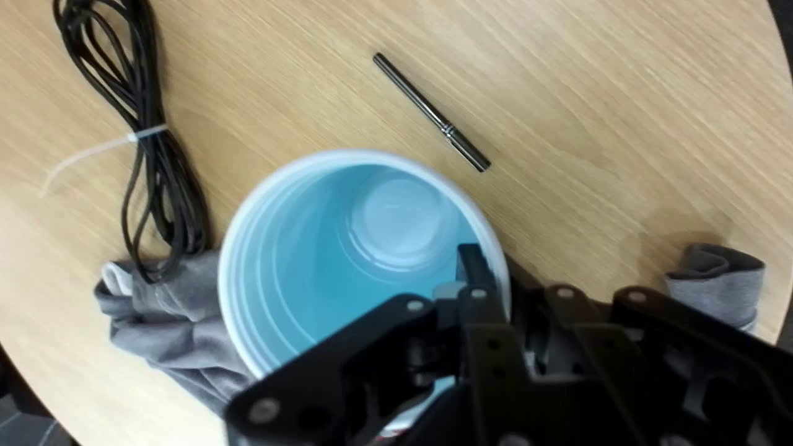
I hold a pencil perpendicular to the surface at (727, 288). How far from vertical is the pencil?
9 deg
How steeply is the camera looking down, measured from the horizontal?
67 deg
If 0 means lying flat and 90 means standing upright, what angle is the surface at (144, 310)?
22 deg
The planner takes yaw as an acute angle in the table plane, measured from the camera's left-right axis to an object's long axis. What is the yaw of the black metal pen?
43 deg
